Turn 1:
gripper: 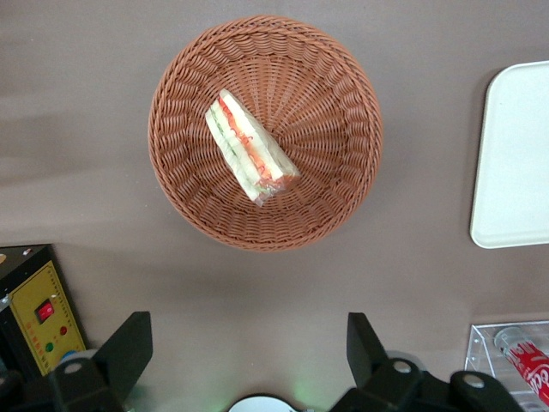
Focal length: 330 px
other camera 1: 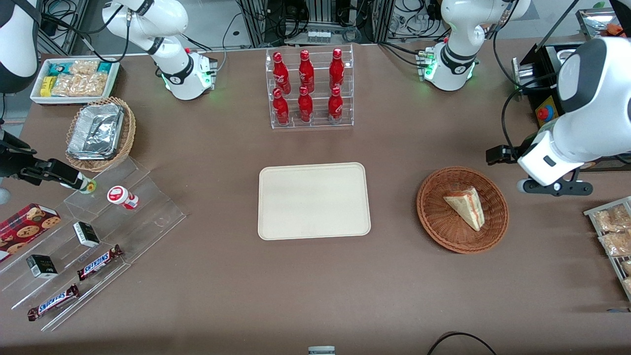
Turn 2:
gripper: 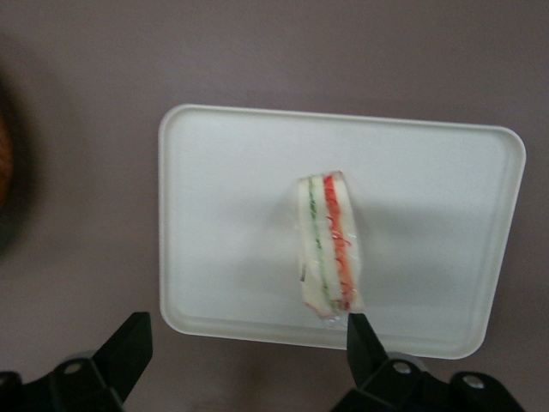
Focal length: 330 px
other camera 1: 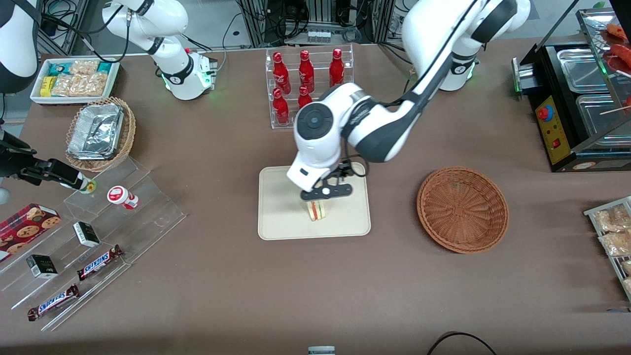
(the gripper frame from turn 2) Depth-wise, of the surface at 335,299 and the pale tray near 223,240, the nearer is the surface at 335,299.
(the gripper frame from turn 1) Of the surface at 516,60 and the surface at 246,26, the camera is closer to the surface at 246,26.
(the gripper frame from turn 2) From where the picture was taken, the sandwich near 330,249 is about 12.3 in away.
